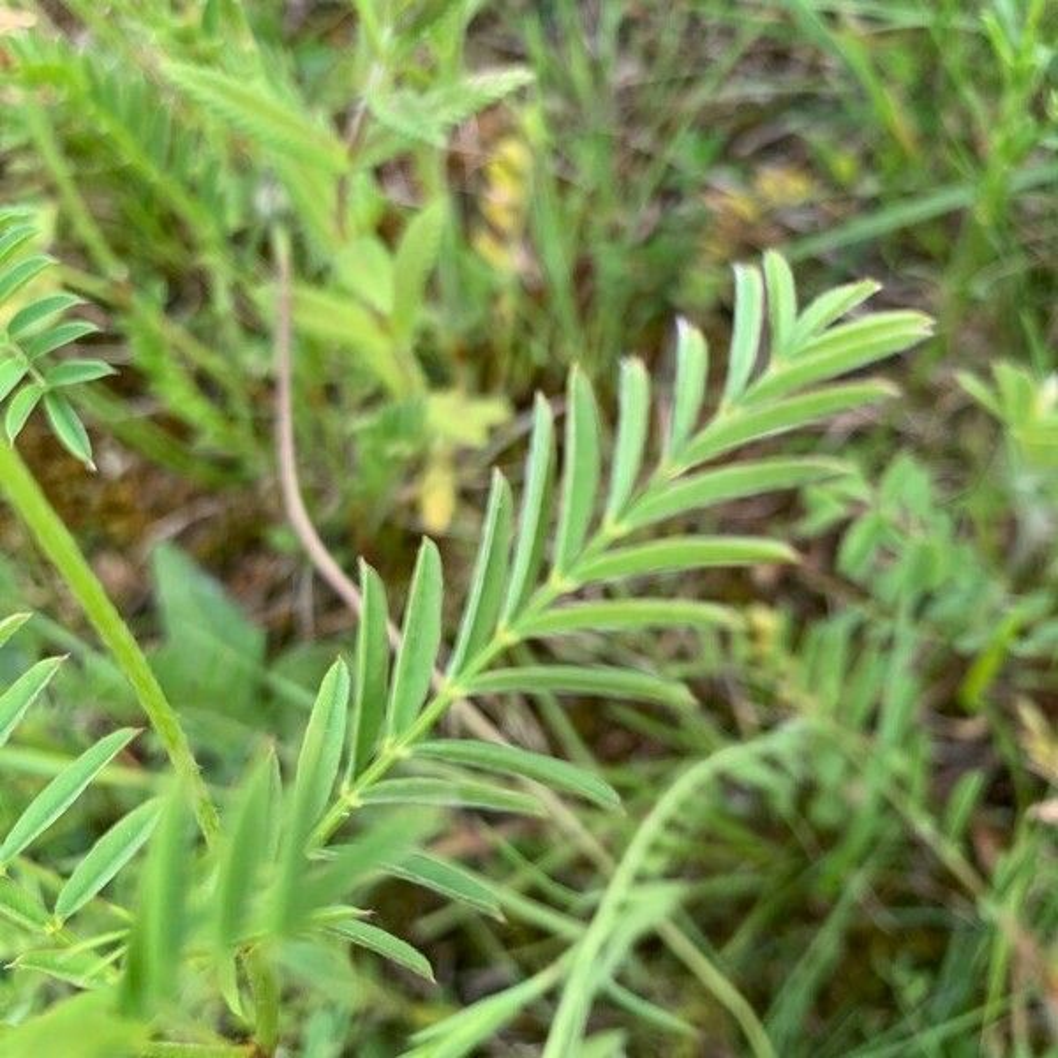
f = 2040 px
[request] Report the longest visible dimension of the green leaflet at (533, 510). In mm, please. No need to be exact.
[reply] 21
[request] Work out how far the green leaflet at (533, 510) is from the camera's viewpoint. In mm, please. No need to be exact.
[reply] 193
